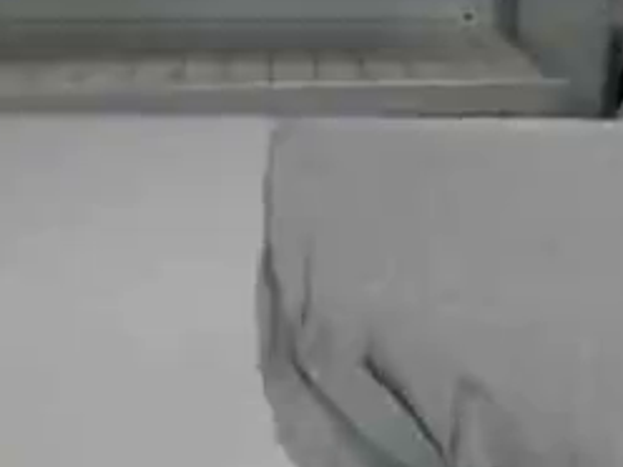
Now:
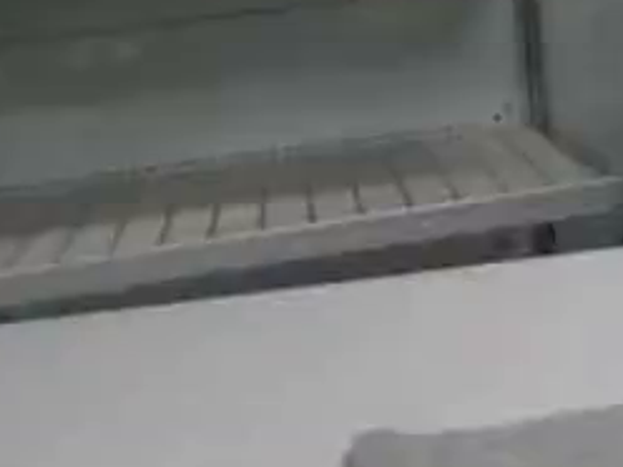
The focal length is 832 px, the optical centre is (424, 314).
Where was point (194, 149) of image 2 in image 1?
[168, 7]
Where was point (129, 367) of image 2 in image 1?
[65, 156]
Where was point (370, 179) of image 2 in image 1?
[332, 53]
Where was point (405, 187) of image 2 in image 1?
[365, 63]
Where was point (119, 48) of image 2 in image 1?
out of view
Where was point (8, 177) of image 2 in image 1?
out of view
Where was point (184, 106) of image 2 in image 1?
out of view
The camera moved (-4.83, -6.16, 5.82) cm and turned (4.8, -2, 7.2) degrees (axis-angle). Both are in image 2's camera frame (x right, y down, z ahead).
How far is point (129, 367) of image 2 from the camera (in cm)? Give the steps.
In image 1: (65, 156)
Lens distortion: small
Without the rotation = (65, 156) rotated by (-4.8, 2, -7.2) degrees = (90, 272)
Disparity in y = 272 - 367 = -95 px
Pixels from centre = 272 - 314 = -42 px
Depth = (focal length * move down - pixels from centre * move ahead) / disparity = (832 * (-6.16) - (-42) * 5.82) / (-95) = (-5125.12 - (-244.44)) / (-95) = -4880.68 / (-95) = 51.4 cm
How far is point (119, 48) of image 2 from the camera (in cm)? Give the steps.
In image 1: out of view, so can't triangulate
Depth: about 117.1 cm
